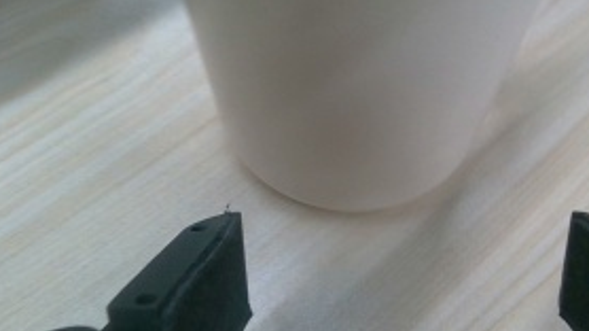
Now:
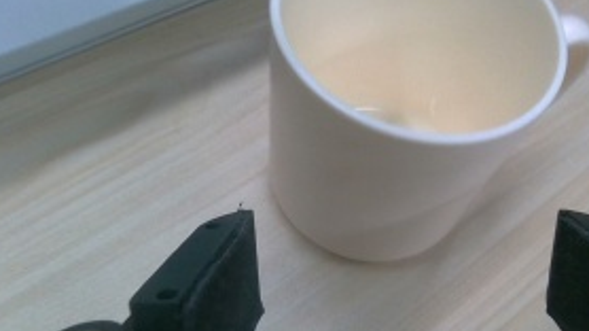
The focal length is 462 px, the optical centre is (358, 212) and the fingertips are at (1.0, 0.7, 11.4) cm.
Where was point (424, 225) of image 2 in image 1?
[423, 167]
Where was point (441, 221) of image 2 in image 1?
[445, 160]
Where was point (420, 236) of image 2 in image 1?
[421, 179]
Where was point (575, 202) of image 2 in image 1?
out of view
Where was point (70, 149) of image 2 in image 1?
out of view
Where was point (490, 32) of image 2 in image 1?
out of view
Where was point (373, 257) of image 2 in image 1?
[367, 207]
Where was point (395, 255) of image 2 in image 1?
[393, 201]
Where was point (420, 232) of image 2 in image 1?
[420, 175]
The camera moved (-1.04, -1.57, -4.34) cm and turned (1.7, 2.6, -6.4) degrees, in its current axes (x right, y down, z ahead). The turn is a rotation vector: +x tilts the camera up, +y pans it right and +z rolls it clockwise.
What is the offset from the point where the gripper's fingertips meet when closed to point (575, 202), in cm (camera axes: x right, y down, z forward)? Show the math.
In image 1: out of view, so can't triangulate
Estimated depth ≈ 21.9 cm
Right of the camera = (x − centre x) × depth / focal length = (575 − 358) × 21.9 / 462 = 10.3 cm
Down from the camera = (y − centre y) × depth / focal length = (202 − 212) × 21.9 / 462 = -0.5 cm
From the fingertips = (right, down, depth) − fingertips = (10.3, -0.5, 21.9) − (1.0, 0.7, 11.4) = (9.3, -1.2, 10.5) cm
If I closed now, would that point be between the fingertips? no
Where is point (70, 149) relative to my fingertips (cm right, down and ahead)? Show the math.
In image 1: out of view, so can't triangulate
Estimated depth ≈ 18.7 cm
Right of the camera ≈ -11.8 cm
Down from the camera ≈ -2.6 cm
From the fingertips = (right, down, depth) − fingertips = (-11.8, -2.6, 18.7) − (1.0, 0.7, 11.4) = (-12.8, -3.3, 7.3) cm
If I closed now, would that point be between the fingertips? no
